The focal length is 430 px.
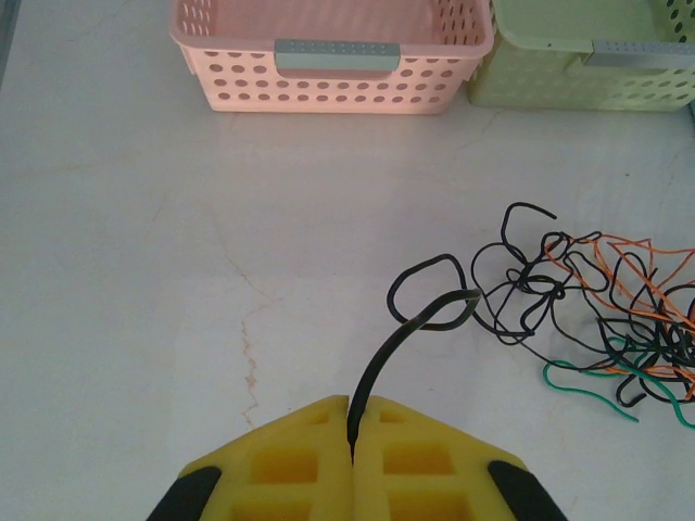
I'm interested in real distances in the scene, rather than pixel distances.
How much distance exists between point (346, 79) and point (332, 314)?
0.541ft

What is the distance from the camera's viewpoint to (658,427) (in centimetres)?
29.6

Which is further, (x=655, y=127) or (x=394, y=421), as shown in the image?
(x=655, y=127)

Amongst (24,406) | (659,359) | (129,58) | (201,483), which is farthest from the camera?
(129,58)

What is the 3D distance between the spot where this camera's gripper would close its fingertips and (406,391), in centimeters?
20.6

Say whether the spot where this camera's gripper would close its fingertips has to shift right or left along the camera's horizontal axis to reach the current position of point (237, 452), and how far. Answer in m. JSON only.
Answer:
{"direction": "left", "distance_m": 0.019}

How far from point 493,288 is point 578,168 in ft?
0.440

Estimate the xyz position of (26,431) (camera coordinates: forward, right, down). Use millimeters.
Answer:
(261, -199, 106)

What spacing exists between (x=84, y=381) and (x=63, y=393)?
14mm

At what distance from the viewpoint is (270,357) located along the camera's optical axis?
0.943ft

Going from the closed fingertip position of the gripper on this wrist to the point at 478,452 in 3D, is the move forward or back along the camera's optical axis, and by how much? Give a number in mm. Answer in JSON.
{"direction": "back", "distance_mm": 26}

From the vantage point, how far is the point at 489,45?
0.916ft

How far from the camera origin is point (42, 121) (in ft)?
1.066

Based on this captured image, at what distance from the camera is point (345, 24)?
37.3cm

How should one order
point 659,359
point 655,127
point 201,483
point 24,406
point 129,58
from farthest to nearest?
point 655,127, point 129,58, point 659,359, point 24,406, point 201,483

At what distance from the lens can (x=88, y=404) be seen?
26.9 cm

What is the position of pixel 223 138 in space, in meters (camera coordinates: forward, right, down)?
(0.334, -0.098, -0.095)

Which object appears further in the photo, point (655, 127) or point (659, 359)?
point (655, 127)

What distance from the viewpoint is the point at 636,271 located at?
31.6 cm

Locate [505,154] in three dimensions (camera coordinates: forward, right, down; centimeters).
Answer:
(35.2, 13.0, -8.7)

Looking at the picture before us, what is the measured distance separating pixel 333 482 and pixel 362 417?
0.020 metres

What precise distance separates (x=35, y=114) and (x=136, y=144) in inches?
3.24

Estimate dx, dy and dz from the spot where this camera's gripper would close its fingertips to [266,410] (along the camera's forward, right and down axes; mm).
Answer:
(184, -55, 63)

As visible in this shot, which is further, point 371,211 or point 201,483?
point 371,211

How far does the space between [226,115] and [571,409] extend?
0.338 meters

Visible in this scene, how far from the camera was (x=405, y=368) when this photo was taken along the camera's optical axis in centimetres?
29.3

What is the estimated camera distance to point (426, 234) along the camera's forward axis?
1.063 ft
